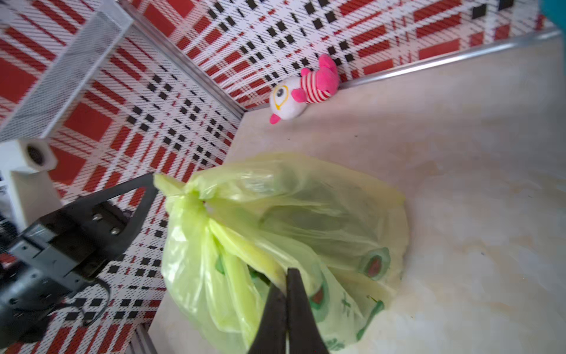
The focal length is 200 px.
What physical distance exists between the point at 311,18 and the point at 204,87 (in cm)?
44.1

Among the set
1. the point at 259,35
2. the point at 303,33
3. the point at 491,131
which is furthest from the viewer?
the point at 259,35

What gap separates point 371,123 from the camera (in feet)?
1.331

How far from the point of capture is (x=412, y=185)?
12.33 inches

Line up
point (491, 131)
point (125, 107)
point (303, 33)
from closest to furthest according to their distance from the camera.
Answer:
point (491, 131) → point (303, 33) → point (125, 107)

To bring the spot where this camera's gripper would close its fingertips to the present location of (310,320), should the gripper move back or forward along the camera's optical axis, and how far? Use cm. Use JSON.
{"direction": "back", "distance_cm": 3.0}

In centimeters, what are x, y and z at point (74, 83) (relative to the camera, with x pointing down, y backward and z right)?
(-19.5, -45.4, -48.4)

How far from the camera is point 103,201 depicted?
0.211 meters

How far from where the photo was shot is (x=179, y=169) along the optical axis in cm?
67.0

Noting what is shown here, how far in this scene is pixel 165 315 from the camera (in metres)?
0.546

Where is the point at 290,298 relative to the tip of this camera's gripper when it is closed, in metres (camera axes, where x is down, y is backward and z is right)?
(-0.007, 0.021, 0.002)

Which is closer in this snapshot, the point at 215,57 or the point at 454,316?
the point at 454,316

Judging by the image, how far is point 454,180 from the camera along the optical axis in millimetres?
283

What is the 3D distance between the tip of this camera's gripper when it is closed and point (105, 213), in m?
0.227

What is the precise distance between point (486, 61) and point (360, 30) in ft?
0.738

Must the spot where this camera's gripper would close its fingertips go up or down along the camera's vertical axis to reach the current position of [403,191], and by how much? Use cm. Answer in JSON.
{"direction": "up", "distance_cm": 2.6}

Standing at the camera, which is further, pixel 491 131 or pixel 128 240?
pixel 491 131

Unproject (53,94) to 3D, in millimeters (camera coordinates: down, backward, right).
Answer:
(-161, -430, -505)

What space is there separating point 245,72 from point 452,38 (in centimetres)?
51.2

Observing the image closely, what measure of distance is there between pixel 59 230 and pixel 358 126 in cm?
45.8

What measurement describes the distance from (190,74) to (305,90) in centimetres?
43.0

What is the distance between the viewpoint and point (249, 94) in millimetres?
723

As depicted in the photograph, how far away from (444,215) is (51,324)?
0.853 meters

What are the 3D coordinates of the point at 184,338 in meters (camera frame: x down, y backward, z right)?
(0.362, -0.468, -0.239)

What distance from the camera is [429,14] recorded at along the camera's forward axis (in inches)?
14.03

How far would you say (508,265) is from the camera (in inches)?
8.72
